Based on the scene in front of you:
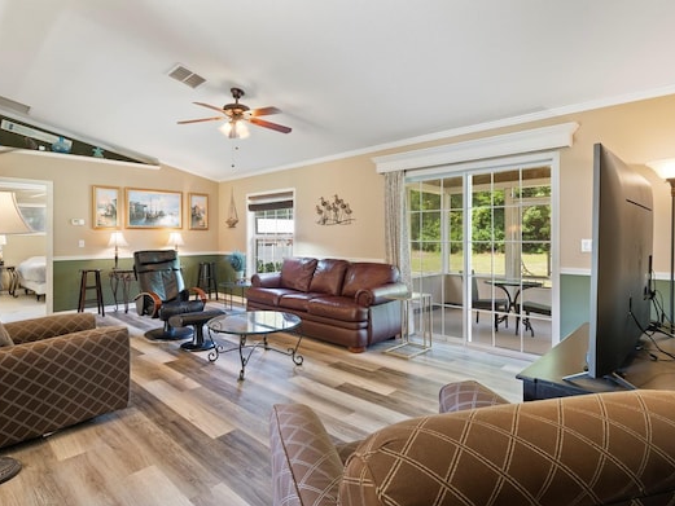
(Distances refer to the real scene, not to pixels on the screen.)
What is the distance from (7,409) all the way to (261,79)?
3.30 meters

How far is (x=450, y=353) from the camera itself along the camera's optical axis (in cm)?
427

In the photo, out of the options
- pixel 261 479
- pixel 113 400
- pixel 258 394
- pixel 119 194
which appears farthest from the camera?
pixel 119 194

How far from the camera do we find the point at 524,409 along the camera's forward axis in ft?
1.91

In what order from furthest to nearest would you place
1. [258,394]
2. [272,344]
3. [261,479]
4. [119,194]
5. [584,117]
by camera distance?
[119,194] → [272,344] → [584,117] → [258,394] → [261,479]

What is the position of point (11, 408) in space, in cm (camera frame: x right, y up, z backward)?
(-190, -90, -212)

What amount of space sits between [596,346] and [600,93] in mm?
3039

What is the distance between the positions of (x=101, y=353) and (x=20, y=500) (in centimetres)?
86

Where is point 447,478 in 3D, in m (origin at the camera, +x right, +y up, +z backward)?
(0.13, -0.27, -0.47)

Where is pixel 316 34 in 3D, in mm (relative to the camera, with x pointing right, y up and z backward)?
(-169, 1713, -2945)

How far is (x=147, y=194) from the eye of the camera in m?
6.76

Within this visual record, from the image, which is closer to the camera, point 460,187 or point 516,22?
point 516,22

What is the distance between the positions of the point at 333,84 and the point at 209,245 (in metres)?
5.06

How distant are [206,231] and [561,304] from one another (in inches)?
246

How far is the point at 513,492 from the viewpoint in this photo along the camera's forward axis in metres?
0.49

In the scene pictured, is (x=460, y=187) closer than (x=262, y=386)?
No

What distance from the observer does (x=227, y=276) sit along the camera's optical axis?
25.1 ft

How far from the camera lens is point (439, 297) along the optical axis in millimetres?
4756

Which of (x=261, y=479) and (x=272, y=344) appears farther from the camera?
(x=272, y=344)

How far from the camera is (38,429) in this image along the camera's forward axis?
224 centimetres

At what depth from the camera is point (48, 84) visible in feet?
14.1

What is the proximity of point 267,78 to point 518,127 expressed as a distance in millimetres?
2567

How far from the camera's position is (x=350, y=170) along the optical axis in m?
5.47
